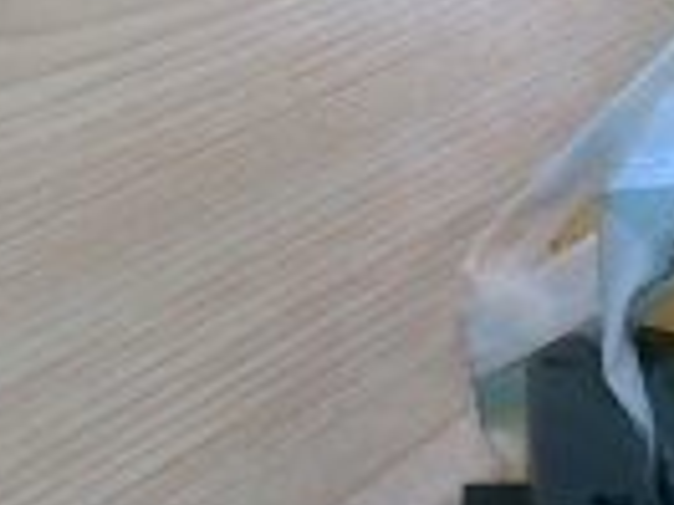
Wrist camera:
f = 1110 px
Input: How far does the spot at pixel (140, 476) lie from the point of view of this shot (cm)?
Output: 14.0 cm
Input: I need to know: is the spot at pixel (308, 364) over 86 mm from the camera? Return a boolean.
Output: True
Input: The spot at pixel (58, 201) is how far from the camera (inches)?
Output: 6.6 in
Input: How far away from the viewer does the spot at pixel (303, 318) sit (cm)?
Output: 15.0 cm
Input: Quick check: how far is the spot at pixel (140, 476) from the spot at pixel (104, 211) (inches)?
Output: 1.7 in
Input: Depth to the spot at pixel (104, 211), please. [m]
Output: 0.166 m
